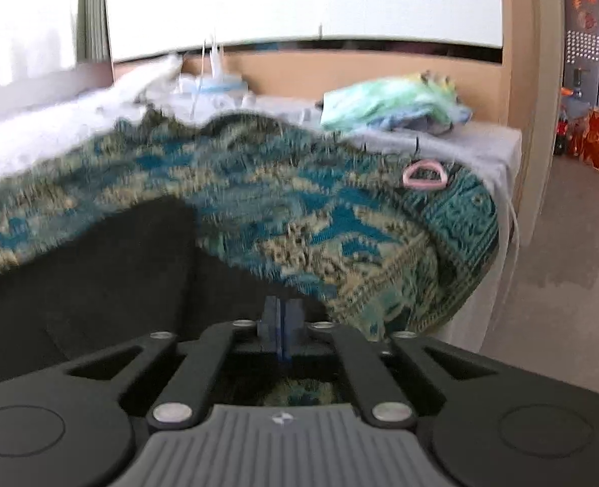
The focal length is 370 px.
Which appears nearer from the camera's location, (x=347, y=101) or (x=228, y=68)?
(x=347, y=101)

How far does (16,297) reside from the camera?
211mm

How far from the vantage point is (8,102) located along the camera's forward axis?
1.189 meters

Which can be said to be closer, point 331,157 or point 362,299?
point 362,299

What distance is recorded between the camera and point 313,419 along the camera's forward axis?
0.058 m

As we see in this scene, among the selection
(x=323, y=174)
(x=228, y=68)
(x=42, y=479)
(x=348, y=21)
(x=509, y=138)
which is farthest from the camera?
(x=228, y=68)

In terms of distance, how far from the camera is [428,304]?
0.960 feet

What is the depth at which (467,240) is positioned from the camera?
0.296 m

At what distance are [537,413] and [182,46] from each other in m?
1.224

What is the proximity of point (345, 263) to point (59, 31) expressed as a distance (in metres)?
1.787

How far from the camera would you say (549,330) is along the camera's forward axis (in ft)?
2.762

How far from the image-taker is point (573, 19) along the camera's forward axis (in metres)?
1.972

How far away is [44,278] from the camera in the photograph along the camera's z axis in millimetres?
231

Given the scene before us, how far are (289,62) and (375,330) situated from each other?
75.8 cm

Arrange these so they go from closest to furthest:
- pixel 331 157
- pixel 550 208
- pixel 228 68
1. pixel 331 157
2. pixel 228 68
3. pixel 550 208

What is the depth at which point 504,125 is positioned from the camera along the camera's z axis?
22.05 inches

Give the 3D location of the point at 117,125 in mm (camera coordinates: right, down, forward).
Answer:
(-318, -202, 579)

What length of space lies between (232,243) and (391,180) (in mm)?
176

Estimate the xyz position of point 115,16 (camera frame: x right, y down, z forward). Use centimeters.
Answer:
(-76.5, -92.7, 121.6)

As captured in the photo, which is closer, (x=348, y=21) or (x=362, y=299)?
(x=362, y=299)

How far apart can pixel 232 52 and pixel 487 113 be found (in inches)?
26.44

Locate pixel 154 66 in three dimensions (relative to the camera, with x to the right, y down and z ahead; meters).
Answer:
(-0.432, -0.519, 0.970)

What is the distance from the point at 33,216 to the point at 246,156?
251 millimetres
